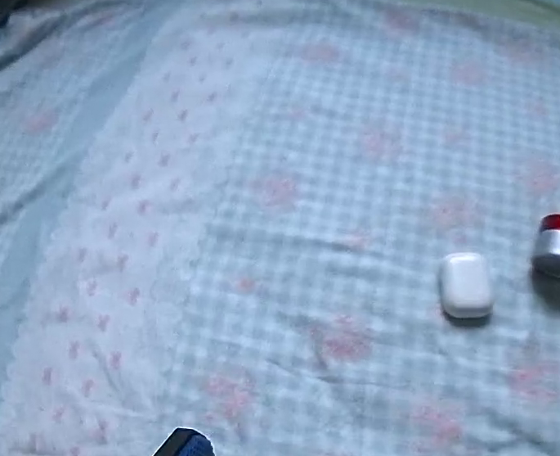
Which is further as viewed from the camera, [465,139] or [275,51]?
[275,51]

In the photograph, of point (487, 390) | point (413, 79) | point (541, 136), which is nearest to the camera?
point (487, 390)

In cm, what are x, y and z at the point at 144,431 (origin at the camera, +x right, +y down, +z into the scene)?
(-11.9, 15.8, 38.1)

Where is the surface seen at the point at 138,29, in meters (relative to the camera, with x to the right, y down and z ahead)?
(-0.215, -0.278, 0.664)

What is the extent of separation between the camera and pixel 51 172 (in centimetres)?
54.6

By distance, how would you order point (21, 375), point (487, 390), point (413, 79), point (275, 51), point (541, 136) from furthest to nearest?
point (275, 51)
point (413, 79)
point (541, 136)
point (21, 375)
point (487, 390)

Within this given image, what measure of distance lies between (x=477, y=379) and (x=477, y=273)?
0.296 ft

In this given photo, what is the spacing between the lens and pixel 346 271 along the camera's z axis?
43.4 centimetres

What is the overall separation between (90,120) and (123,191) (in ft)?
0.440

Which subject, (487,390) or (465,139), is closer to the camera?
(487,390)

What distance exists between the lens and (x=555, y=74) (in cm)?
53.8

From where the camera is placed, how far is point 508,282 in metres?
0.409

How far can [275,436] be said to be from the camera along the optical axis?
367 millimetres

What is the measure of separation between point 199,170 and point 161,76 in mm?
170

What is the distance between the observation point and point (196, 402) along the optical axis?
389 mm

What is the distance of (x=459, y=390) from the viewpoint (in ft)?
1.199

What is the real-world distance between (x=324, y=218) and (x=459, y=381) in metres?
0.190

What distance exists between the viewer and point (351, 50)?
586 mm

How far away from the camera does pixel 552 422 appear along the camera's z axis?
338 millimetres

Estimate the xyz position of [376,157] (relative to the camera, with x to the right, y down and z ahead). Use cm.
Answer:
(9.4, -7.1, 49.6)

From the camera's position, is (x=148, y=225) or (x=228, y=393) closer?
(x=228, y=393)

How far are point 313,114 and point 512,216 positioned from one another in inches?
9.22

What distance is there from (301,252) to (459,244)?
0.142 metres
